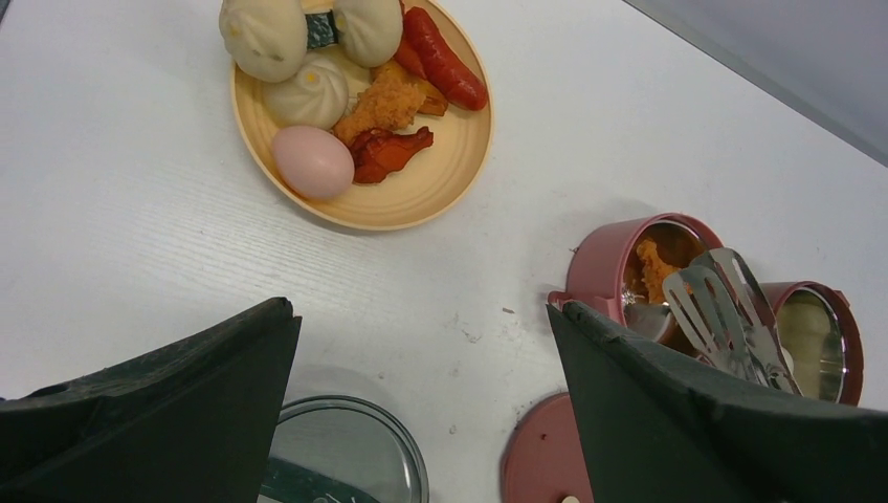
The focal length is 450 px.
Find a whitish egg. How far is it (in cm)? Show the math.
Position in the image: (312, 157)
Endpoints: (276, 162), (353, 162)
Size in pixels = 353 - 276 = 77 px
Real size: about 5.1 cm
Depth = focal length * real size / size in pixels = 450 * 5.1 / 77 = 29.8 cm
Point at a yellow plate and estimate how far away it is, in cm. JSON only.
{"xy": [393, 204], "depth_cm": 35.8}
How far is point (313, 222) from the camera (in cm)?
34.0
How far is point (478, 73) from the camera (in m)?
0.38
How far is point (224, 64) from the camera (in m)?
0.32
